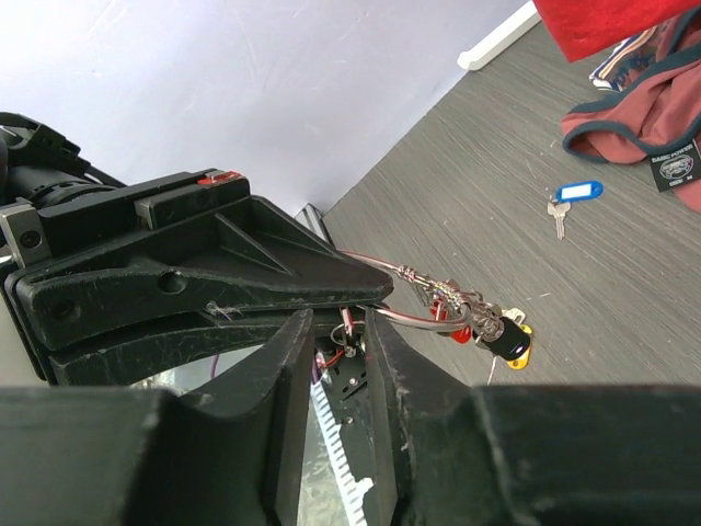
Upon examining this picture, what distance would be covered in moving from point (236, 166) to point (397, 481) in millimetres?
763

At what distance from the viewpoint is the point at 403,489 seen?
6.5 cm

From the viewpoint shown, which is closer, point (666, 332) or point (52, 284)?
point (52, 284)

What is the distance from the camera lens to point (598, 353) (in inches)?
15.98

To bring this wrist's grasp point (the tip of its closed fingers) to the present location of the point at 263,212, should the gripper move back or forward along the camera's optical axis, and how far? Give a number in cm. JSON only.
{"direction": "forward", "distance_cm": 4.6}

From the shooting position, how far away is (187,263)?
17.0 cm

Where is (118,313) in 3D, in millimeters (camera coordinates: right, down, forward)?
(-76, 15, 144)

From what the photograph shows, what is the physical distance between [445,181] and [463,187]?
0.038m

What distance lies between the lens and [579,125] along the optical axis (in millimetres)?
471

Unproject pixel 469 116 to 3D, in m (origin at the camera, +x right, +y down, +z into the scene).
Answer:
(0.193, -0.233, 0.661)

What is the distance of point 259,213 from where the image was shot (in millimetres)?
196

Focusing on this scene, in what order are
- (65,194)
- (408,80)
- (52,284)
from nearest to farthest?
1. (52,284)
2. (65,194)
3. (408,80)

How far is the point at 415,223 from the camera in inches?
25.25

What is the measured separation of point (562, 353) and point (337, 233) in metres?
0.429

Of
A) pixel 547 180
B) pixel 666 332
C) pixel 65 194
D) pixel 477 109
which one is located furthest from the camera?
pixel 477 109

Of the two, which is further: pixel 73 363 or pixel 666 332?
pixel 666 332

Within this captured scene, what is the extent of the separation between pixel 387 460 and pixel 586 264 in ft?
1.478

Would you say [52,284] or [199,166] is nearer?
[52,284]

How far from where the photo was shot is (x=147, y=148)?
706mm

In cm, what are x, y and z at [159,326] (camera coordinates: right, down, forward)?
(-6.7, 2.1, 15.6)

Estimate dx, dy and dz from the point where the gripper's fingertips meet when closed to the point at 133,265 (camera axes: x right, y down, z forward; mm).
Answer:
(-72, -19, 1)

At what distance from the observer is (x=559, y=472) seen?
31mm

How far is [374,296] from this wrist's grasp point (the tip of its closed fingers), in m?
0.020

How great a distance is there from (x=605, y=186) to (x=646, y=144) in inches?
2.32

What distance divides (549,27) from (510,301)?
0.277 metres

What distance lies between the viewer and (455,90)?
2.328 ft

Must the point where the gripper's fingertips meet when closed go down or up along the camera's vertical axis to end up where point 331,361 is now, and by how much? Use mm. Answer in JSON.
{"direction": "down", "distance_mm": 116}
